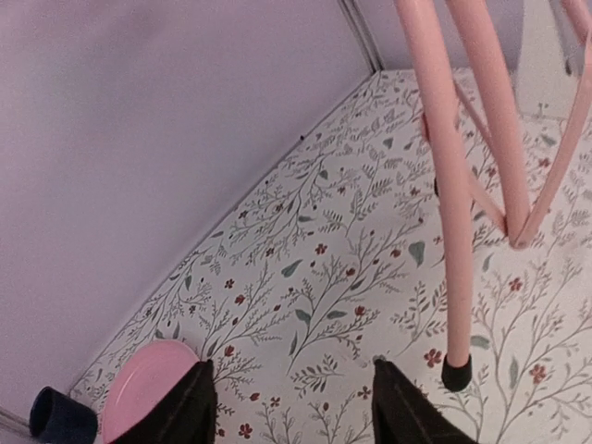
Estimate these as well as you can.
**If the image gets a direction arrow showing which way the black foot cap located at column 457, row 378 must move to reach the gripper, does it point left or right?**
left

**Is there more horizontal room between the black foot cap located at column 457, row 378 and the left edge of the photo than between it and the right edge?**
yes

